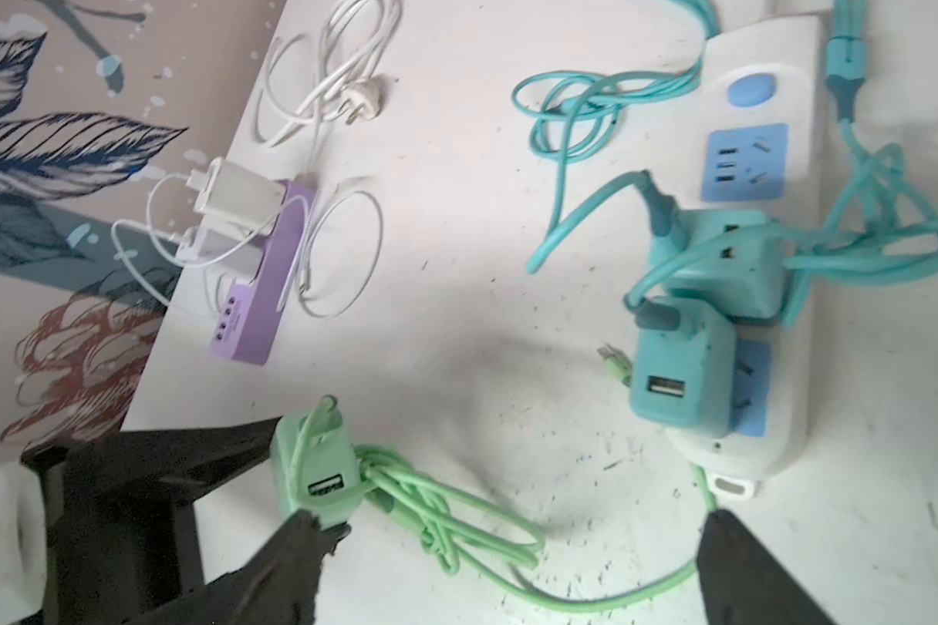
Operator: Fill the blank with left or right so the sentence is incorrect for the camera view: 'The gripper is not to the ___ of the plug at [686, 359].'
Robot: Left
Operator: Would a stick that only spans the distance from the camera to the purple power strip at [249, 320] be long enough to touch the white power strip at [774, 48] from the camera?
Robot: Yes
Operator: Of the purple power strip at [249, 320] and the plug, how many sit further left in the photo than the plug: one or none?
Robot: One
Operator: If a tag for the gripper must sit beside it facing away from the purple power strip at [249, 320], should it go on the gripper's right or left side?
Robot: Right
Operator: If the photo were rotated 90 degrees clockwise, which would be further left: the white power strip at [774, 48] or the purple power strip at [249, 320]?
Robot: The purple power strip
Operator: To bring the white power strip at [774, 48] within the gripper's grasp, should the gripper travel toward the camera image's right side?
Robot: Yes
